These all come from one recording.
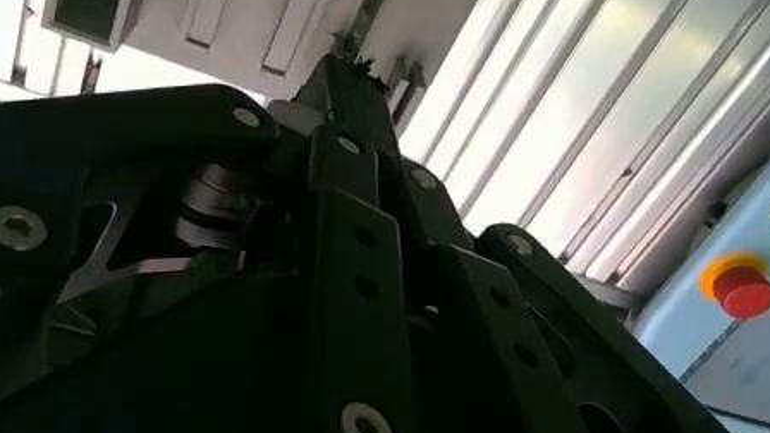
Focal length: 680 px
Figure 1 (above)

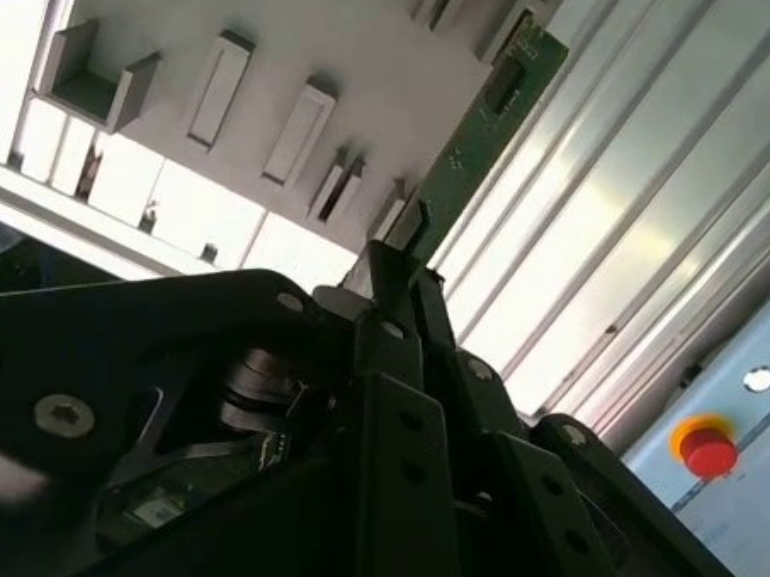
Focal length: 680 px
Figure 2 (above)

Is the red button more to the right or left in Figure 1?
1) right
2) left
1
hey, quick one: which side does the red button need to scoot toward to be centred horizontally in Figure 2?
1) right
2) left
2
